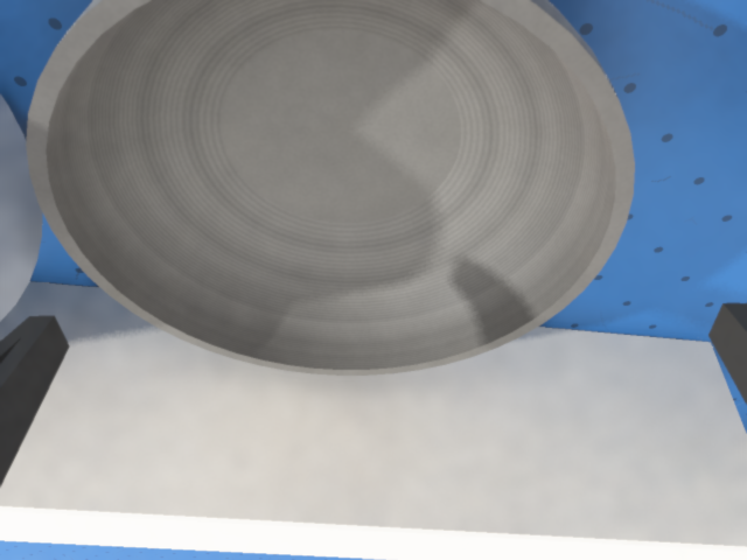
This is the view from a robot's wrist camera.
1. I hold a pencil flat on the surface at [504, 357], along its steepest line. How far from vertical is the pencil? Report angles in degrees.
approximately 0 degrees
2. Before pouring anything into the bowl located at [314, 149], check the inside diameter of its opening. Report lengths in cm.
approximately 9.8 centimetres
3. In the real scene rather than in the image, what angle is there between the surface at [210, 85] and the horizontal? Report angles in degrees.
approximately 25 degrees
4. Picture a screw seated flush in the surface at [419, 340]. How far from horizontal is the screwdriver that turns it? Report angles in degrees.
approximately 9 degrees
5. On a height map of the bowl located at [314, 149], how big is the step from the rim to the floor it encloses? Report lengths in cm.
approximately 2.8 centimetres
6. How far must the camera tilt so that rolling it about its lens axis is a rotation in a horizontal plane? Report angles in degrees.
approximately 52 degrees
